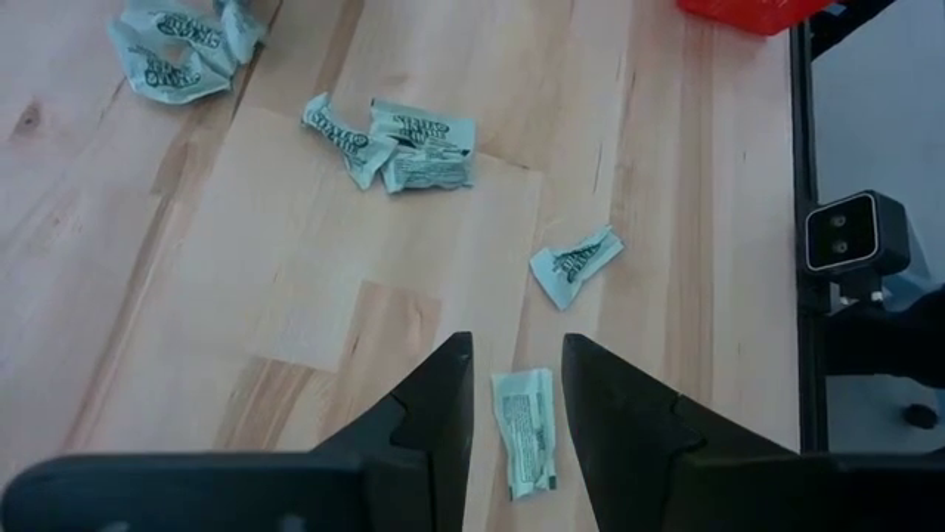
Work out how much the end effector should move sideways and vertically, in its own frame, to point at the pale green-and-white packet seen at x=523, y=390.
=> Right by 1.4 cm and down by 8.9 cm.
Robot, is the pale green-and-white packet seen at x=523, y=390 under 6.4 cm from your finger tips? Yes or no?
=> No.
